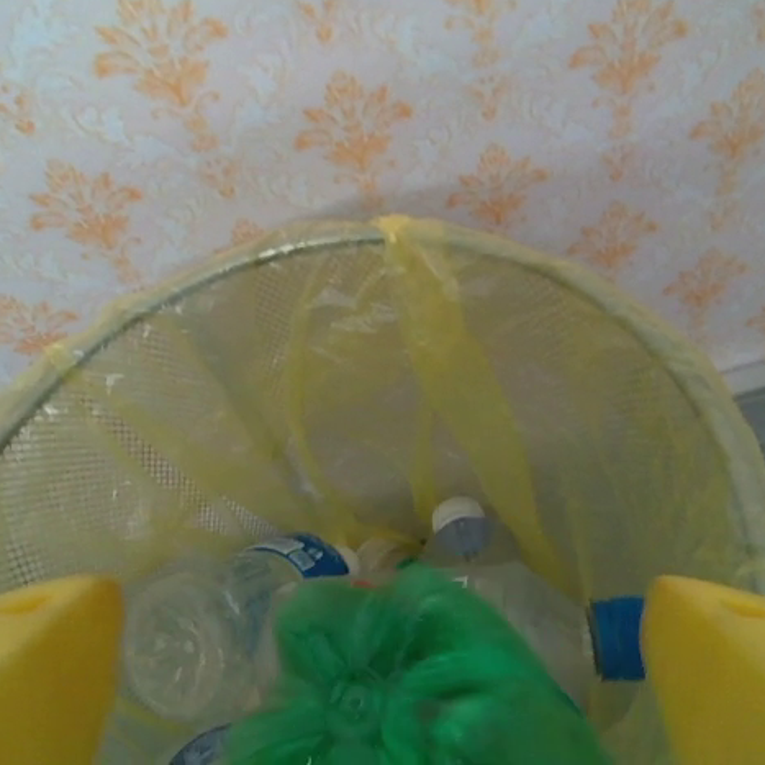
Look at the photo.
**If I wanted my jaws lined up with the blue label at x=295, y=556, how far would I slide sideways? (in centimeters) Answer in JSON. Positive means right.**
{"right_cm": -4.7}

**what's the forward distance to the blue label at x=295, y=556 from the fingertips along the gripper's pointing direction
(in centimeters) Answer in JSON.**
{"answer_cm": 19.5}

